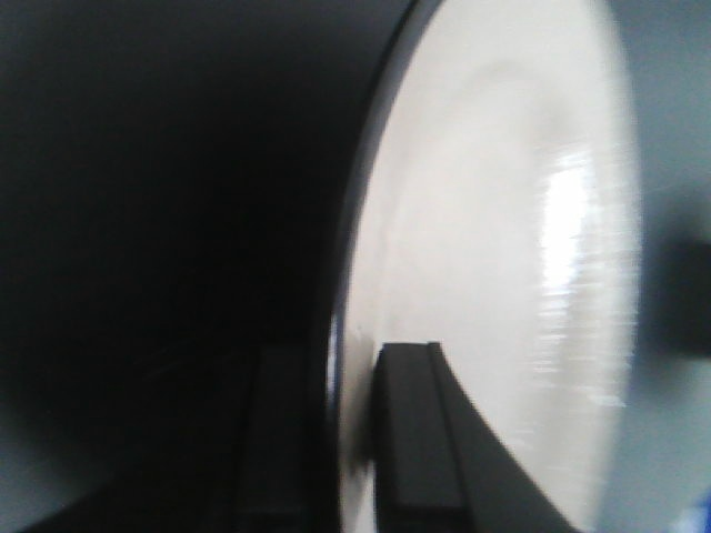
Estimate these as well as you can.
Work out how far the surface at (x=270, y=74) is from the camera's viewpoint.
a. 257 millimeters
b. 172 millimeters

b

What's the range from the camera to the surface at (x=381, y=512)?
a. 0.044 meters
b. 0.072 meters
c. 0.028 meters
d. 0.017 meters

b

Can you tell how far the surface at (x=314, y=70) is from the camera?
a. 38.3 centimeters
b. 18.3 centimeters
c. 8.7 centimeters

b

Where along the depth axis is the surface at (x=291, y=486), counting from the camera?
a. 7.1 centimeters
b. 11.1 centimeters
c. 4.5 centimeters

a

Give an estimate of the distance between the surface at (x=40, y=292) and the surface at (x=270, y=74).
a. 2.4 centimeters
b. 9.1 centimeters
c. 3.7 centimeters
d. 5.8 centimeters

b

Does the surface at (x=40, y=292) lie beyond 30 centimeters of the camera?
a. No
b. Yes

a

